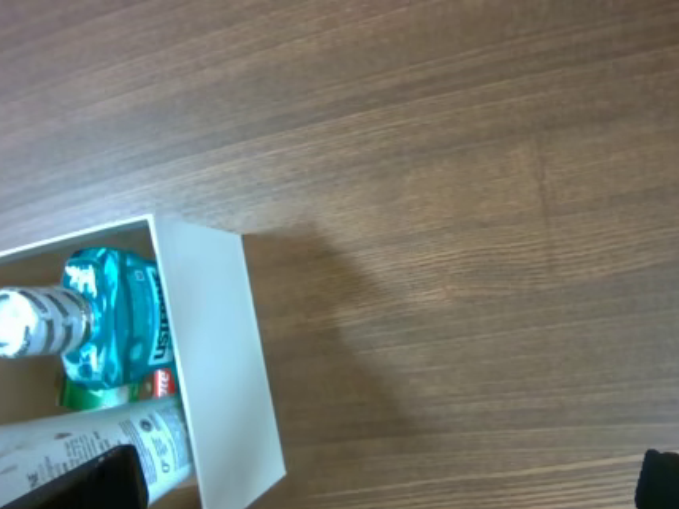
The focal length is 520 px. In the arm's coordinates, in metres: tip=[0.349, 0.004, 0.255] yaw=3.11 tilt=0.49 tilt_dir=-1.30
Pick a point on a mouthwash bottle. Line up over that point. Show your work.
Mouthwash bottle: at (89, 319)
Where the gripper would land: (466, 348)
Offset right in the image ≈ -0.179 m
Offset up in the image ≈ 0.022 m
Image right, in the arm's axes = (cos(yaw), sin(yaw)) = (cos(3.11), sin(3.11)) = (-1.000, 0.032)
Image up, in the arm's axes = (-sin(yaw), cos(yaw)) = (-0.032, -1.000)
Move = offset right × image right + offset up × image up = -0.179 × (-1.000, 0.032) + 0.022 × (-0.032, -1.000) = (0.178, -0.028) m
New position = tip + move = (0.349, 0.004) + (0.178, -0.028) = (0.527, -0.024) m
Distance to move = √(0.178² + (-0.028)²) = 0.180 m
Lined up already (within 0.02 m)? 0.180 ≥ 0.02, so no
